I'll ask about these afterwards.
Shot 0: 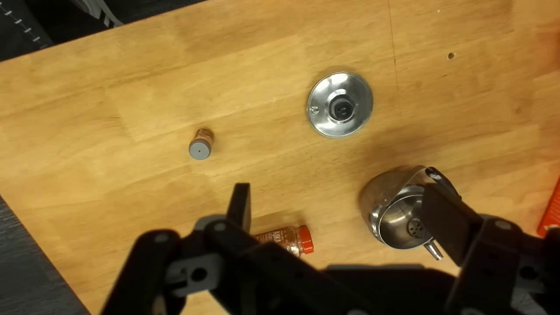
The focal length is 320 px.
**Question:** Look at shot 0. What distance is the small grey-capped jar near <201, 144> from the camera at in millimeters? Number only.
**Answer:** 414

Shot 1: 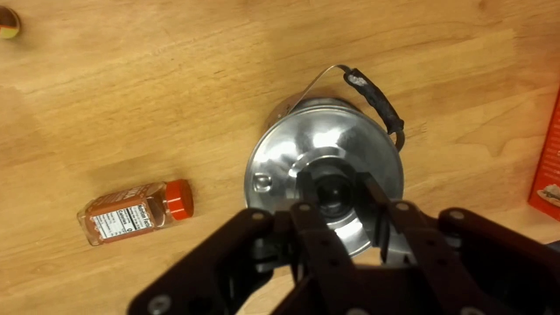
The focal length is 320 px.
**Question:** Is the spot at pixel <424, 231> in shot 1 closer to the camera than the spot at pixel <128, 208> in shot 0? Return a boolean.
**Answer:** True

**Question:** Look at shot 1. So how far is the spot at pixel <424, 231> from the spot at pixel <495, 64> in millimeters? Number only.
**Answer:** 350

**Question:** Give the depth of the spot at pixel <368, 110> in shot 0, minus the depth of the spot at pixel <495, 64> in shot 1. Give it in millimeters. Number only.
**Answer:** 94

